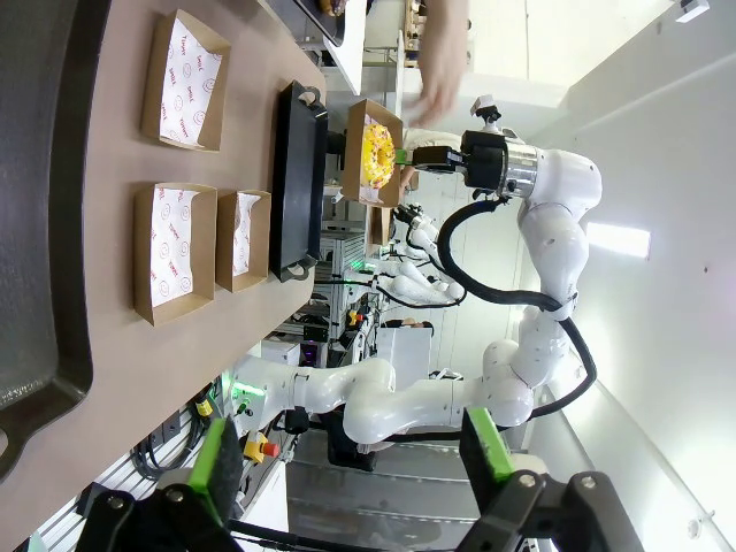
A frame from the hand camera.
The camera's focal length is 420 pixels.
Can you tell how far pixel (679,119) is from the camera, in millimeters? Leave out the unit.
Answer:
2027
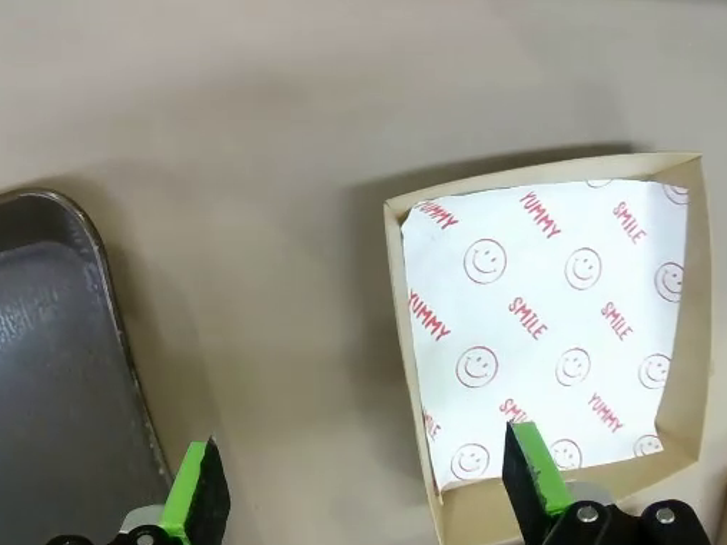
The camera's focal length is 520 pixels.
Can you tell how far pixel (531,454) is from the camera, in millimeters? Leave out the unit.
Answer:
115
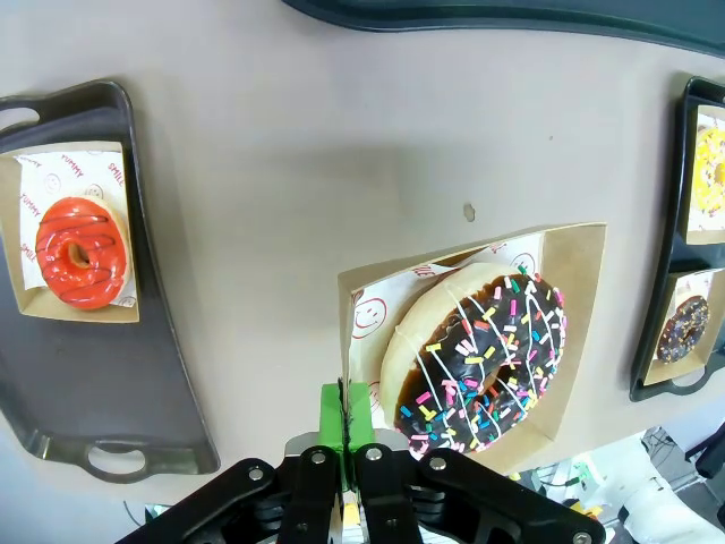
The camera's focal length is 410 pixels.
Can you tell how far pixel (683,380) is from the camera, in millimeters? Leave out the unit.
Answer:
445
